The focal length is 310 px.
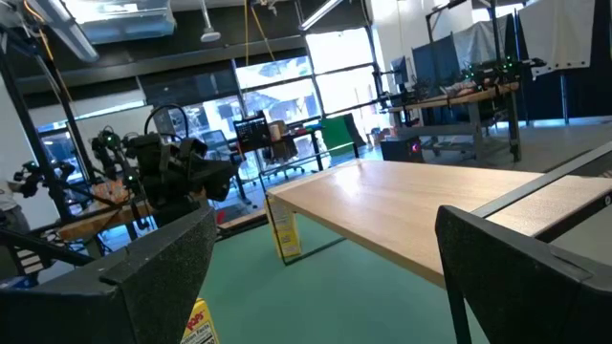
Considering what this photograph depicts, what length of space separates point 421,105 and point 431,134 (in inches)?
13.91

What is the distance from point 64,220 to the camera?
1.60 metres

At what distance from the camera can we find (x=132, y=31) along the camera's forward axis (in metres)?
4.34

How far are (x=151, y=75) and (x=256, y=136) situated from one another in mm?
1822

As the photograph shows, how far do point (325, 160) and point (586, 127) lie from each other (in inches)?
143.51

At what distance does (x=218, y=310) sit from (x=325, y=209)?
10.35 inches

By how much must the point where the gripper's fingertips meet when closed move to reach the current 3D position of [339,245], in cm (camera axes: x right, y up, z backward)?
(5.9, -12.5, -50.4)

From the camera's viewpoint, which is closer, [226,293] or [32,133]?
[226,293]

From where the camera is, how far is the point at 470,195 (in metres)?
0.31

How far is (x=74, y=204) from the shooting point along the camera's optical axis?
1806 mm

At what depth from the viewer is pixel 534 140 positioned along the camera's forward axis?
401.2cm

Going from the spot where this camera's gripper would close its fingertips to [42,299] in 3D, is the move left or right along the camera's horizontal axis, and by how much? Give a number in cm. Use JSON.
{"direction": "left", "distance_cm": 4.8}

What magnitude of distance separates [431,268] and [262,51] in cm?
512.5

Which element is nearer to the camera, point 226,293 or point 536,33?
point 226,293

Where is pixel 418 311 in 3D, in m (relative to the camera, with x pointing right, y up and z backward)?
(0.142, -0.174, -0.386)

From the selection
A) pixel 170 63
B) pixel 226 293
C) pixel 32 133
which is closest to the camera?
pixel 226 293

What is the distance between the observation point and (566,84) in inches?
193.65

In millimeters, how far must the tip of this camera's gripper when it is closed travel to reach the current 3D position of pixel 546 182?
263

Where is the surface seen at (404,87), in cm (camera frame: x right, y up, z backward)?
(137.4, 117.5, -428.5)

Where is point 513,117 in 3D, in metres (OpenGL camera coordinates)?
(2.322, 0.618, -3.432)

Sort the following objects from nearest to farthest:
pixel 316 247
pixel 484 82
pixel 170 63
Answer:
pixel 316 247, pixel 484 82, pixel 170 63

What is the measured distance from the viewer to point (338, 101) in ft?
16.83

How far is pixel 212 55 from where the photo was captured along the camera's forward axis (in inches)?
187.12

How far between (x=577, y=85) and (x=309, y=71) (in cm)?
418.6

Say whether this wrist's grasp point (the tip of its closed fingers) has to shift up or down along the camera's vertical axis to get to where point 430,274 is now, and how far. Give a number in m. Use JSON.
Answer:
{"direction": "down", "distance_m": 0.050}

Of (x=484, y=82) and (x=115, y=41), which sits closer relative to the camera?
(x=484, y=82)

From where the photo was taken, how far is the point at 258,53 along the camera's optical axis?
4873mm
